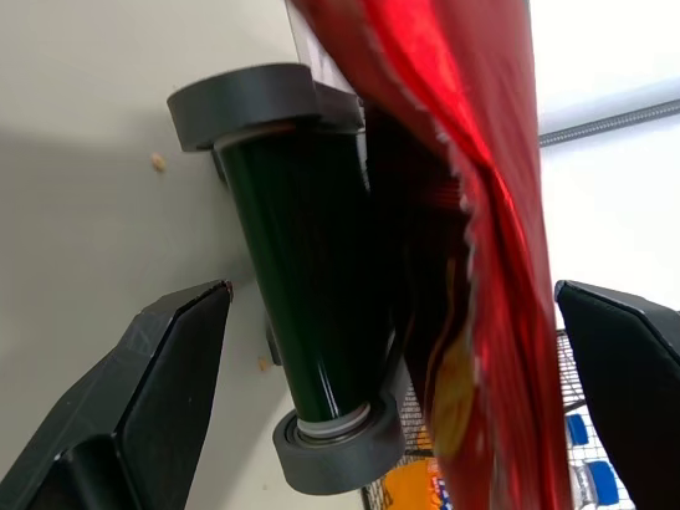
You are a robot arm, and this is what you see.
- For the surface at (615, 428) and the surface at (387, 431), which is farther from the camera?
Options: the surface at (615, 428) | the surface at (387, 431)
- the surface at (387, 431)
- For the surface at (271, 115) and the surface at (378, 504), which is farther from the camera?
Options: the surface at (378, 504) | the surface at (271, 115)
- the surface at (378, 504)
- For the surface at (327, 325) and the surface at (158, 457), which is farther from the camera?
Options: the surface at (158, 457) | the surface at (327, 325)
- the surface at (327, 325)
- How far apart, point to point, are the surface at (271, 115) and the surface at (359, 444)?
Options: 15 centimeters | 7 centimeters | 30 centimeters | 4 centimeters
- 7 centimeters
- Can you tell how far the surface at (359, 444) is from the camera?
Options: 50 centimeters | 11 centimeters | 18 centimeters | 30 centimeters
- 11 centimeters
